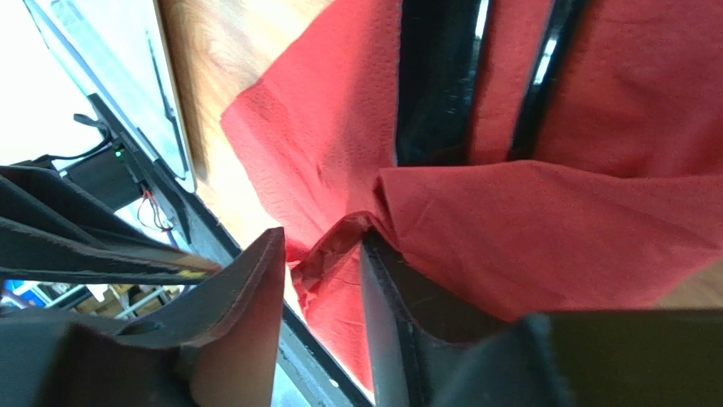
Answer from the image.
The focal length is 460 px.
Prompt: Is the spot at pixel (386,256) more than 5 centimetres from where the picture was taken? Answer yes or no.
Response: yes

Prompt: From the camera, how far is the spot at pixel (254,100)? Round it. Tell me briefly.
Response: It's roughly 17 centimetres from the lens.

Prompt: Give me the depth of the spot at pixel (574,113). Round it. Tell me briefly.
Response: 8 centimetres or so.

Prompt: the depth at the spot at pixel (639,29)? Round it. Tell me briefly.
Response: 6 centimetres, roughly.

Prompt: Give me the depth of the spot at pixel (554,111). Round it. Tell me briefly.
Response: I'd say 8 centimetres.

